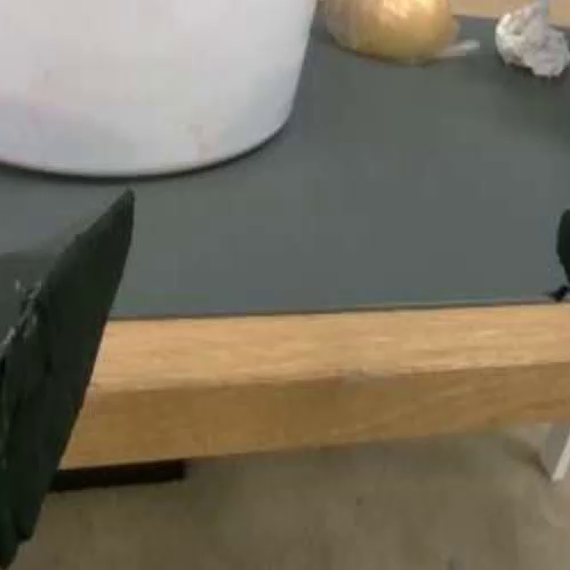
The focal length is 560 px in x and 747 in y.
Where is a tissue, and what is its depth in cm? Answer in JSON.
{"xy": [534, 39], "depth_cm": 42.9}
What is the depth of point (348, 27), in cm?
40.7
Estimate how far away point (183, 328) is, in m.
0.170
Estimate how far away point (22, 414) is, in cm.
8.2
